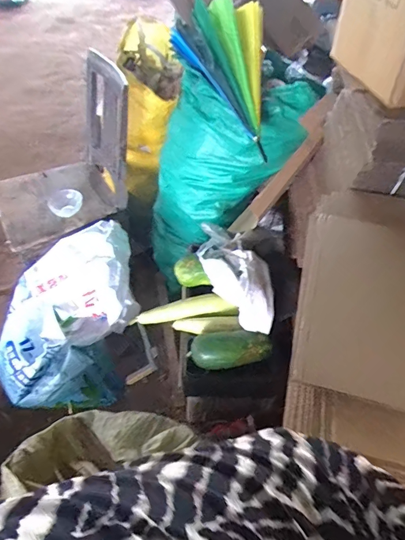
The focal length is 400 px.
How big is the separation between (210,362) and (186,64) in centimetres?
89.6

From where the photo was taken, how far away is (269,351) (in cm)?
111.2

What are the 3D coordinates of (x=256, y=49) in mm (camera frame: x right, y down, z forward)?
(159, -647, 1170)

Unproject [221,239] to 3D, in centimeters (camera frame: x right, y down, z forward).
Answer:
(5.9, -9.4, 121.7)

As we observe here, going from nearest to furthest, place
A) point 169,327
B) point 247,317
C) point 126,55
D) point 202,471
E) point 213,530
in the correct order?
point 213,530 < point 202,471 < point 247,317 < point 126,55 < point 169,327

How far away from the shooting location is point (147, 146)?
150.7 centimetres

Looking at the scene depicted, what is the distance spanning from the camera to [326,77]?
2016 millimetres

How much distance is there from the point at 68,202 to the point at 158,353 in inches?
24.00

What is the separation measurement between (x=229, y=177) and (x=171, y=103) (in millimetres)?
329

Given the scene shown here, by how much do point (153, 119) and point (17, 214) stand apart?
0.566 metres

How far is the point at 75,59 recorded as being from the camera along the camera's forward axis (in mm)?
2056

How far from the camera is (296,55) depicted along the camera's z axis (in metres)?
1.742

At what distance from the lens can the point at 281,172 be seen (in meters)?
1.193

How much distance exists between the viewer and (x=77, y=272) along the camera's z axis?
123.3 cm

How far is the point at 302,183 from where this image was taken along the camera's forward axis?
4.160 feet

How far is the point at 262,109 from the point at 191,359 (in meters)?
0.751

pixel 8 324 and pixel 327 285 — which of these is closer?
pixel 327 285

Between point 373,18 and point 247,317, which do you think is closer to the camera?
point 373,18

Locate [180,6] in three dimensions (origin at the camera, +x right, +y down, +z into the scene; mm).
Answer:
(-89, -1082, 1630)

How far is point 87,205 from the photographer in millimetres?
1346

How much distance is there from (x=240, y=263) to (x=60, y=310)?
0.559 metres

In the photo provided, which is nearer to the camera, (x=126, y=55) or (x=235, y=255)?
(x=235, y=255)

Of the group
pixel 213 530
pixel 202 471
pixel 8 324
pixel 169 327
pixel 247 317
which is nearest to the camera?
pixel 213 530
